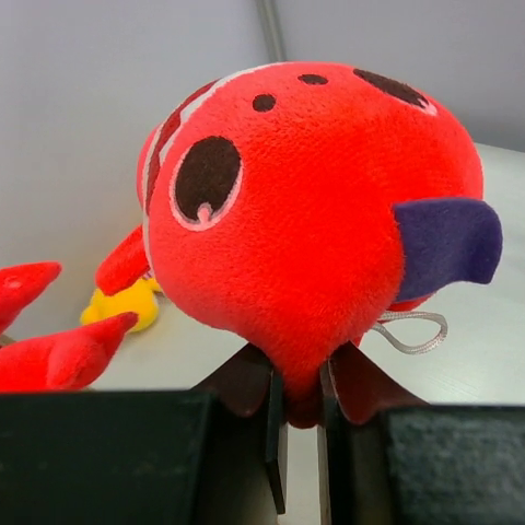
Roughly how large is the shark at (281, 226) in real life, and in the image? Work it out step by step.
Real span ≈ 8.3 cm
Endpoints: (170, 298), (452, 116)
Span in the image = √((452 − 170)² + (298 − 116)²) = 336 px
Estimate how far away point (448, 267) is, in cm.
9.9
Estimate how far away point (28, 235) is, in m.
0.65
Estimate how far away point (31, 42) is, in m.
0.57
